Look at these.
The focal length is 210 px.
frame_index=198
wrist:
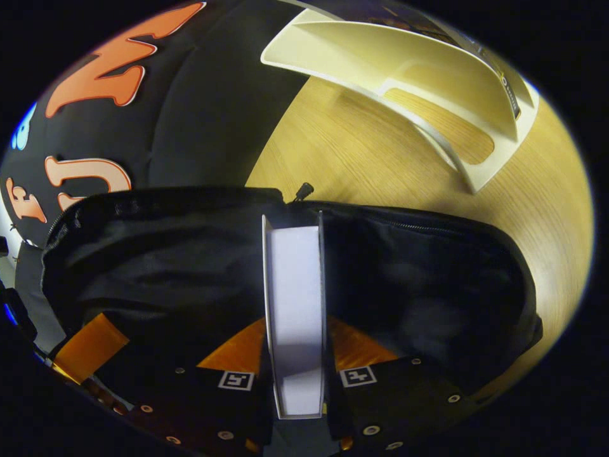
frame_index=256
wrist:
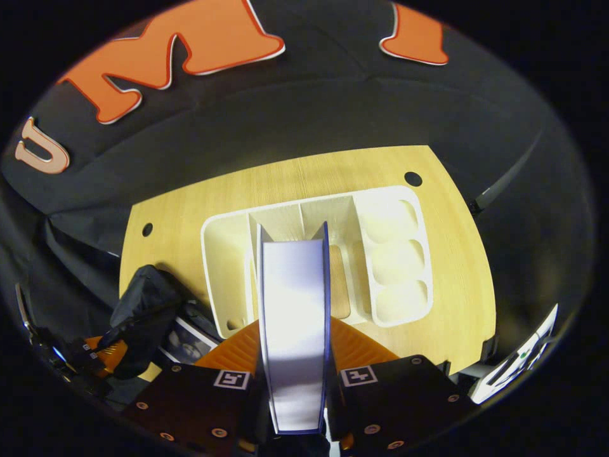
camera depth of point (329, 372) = 7.8 cm
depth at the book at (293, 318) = 10.0 cm
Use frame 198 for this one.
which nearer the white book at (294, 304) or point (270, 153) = the white book at (294, 304)
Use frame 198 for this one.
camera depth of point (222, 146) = 46.7 cm
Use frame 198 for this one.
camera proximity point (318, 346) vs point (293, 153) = point (318, 346)
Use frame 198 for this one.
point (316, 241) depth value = 12.6 cm
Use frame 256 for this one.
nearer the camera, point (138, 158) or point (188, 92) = point (188, 92)
